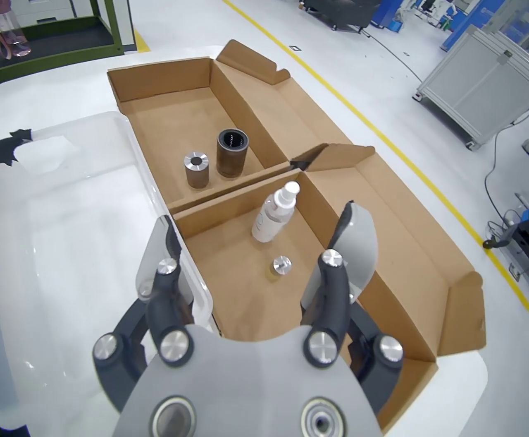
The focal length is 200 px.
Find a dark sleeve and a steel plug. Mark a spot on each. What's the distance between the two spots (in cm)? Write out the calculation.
Dark sleeve: at (231, 153), depth ≈ 31.5 cm
Steel plug: at (197, 169), depth ≈ 30.7 cm
Difference across the image ≈ 5.9 cm
Depth difference = 31.5 - 30.7 = 0.8 cm
Total distance = sqrt(difference across the image^2 + depth difference^2) = sqrt(5.9^2 + 0.8^2) = 6.0 cm
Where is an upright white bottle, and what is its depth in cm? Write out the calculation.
Location: (274, 215)
Edge pixels: (263, 203), (289, 219)
Size in pixels = sqrt((289 - 263)^2 + (219 - 203)^2) = 31 px
Physical size ≈ 3.9 cm
Depth = focal length * physical size / size in pixels = 200 * 3.9 / 31 = 25.2 cm
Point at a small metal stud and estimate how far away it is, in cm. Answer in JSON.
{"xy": [282, 265], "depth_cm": 26.7}
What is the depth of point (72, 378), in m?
0.21
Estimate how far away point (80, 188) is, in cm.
31.0
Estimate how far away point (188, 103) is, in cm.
43.7
